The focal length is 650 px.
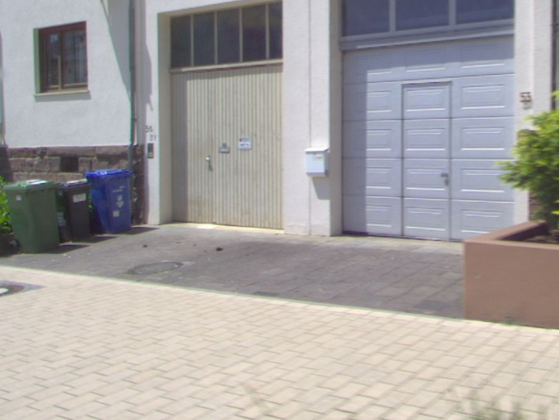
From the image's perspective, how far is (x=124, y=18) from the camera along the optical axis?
1278cm

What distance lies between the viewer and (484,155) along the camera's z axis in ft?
28.0

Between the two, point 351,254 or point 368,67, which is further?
point 368,67

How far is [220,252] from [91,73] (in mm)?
5838

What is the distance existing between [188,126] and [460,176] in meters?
5.57

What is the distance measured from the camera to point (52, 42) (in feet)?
49.4

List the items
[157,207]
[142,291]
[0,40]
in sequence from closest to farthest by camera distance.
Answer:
[142,291] < [157,207] < [0,40]

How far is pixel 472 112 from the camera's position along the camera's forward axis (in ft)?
28.3

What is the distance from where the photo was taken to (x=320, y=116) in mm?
9999

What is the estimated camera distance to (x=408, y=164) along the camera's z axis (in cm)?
934

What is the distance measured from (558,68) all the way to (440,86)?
74.0 inches

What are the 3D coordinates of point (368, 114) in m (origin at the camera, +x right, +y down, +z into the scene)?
(1.36, -1.39, 9.76)

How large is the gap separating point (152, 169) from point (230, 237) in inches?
108

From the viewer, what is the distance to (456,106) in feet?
28.7

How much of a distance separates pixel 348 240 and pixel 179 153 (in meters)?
4.34

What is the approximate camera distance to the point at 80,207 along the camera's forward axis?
11544 mm

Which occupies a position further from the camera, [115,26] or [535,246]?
[115,26]

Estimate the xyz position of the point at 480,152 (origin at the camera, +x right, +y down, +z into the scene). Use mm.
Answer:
(2750, -744, 8561)

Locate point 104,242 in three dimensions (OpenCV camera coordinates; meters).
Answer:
(-2.73, 0.48, 11.23)

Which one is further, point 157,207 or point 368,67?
point 157,207

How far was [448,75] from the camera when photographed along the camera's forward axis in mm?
8799

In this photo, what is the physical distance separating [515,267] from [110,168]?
882 centimetres

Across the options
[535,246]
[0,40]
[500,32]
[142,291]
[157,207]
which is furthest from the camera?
[0,40]
